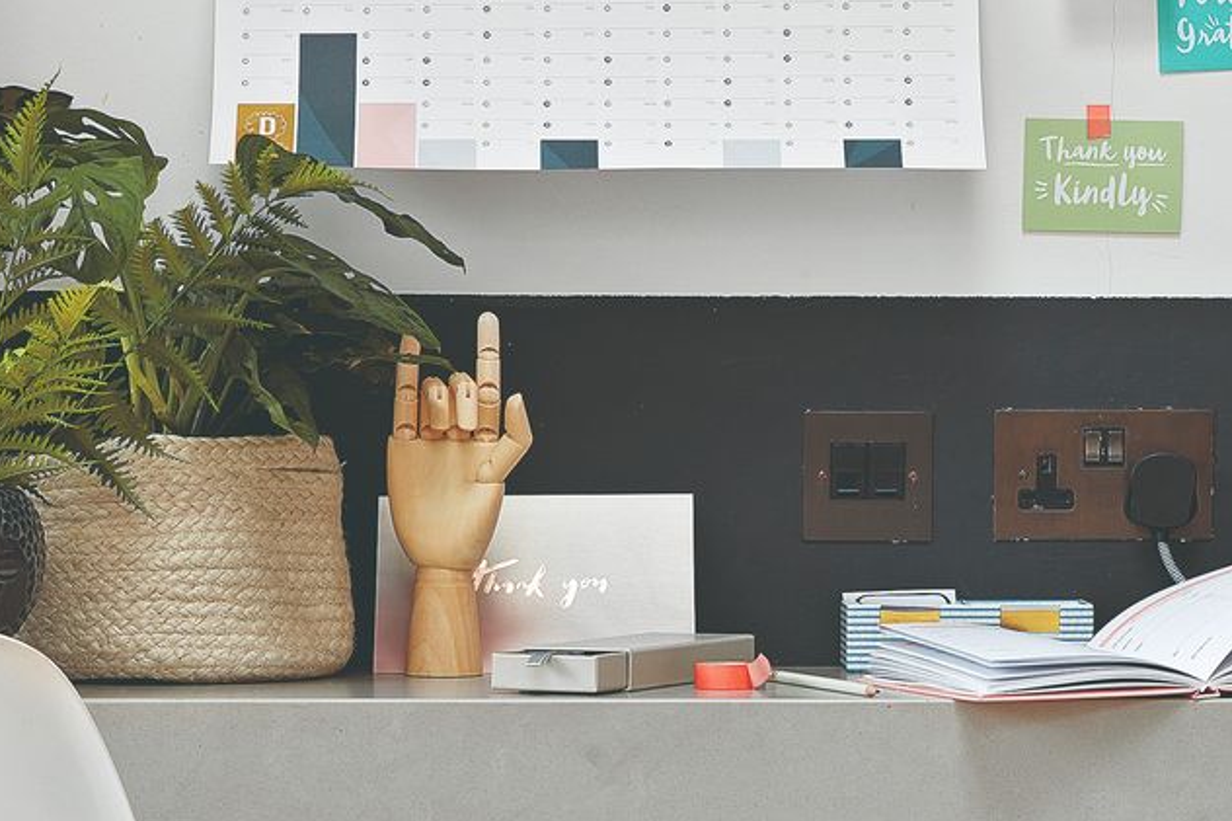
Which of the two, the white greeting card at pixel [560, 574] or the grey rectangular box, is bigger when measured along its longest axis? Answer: white greeting card
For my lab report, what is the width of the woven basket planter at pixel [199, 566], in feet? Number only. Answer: 0.6
